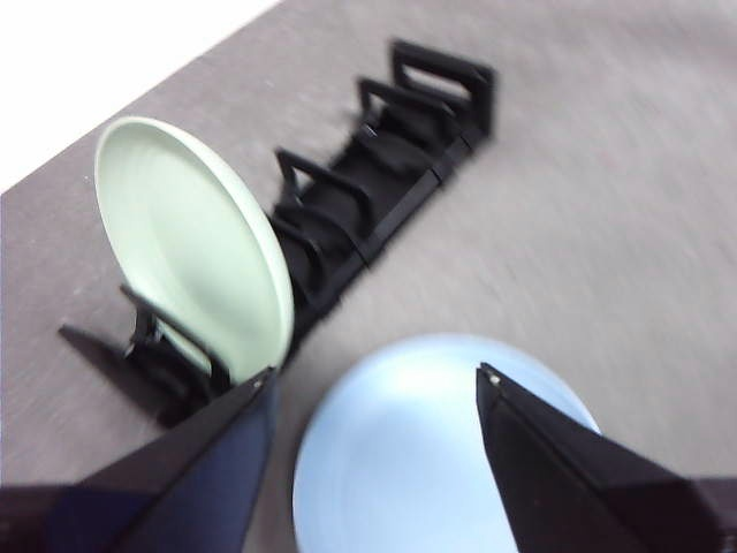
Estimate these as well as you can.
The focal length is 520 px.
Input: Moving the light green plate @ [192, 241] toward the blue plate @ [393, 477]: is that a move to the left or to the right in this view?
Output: right
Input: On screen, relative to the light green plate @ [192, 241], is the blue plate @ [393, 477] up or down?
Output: down
